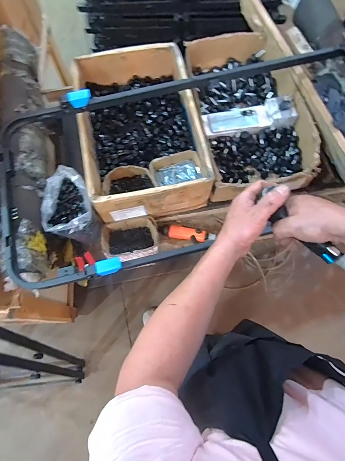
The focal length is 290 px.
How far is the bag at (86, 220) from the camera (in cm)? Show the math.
Edges: (71, 167), (71, 239)
True size ≈ 21.0 cm
Size in pixels = 239 - 167 = 72 px
Distance = focal length * true size / size in pixels = 290 * 21.0 / 72 = 84.6 cm
